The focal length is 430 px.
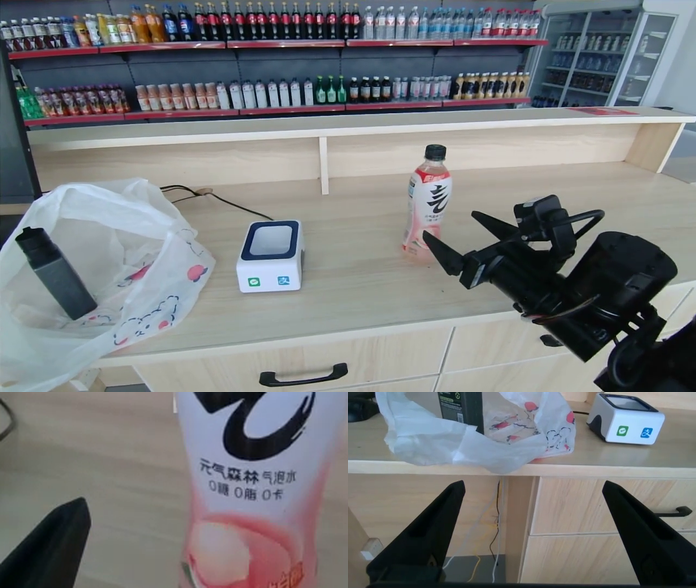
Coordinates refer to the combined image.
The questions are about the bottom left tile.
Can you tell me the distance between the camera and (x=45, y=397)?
1.804 feet

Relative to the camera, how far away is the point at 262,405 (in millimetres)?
129

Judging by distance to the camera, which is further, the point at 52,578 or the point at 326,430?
the point at 326,430

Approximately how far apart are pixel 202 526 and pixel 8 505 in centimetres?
21.6

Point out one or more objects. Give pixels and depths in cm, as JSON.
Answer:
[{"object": "bottle", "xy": [252, 448], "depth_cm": 13.8}]

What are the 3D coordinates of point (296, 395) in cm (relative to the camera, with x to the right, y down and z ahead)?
(3.7, -2.8, 12.7)

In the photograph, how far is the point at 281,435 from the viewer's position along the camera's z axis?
134 millimetres

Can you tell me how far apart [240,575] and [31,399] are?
0.45 meters

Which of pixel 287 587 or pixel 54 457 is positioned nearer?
pixel 287 587

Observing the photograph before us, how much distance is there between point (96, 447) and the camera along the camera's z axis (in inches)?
16.62

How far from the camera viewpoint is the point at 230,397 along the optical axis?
131 mm

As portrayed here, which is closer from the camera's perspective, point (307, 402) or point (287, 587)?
point (307, 402)

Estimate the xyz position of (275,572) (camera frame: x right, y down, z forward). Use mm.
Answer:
(41, 34, 168)

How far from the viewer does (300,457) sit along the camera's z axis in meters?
0.14

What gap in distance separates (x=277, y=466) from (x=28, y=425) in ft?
1.26

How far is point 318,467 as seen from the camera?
5.81 inches

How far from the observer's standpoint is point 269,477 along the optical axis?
144 millimetres

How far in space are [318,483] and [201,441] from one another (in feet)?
0.15
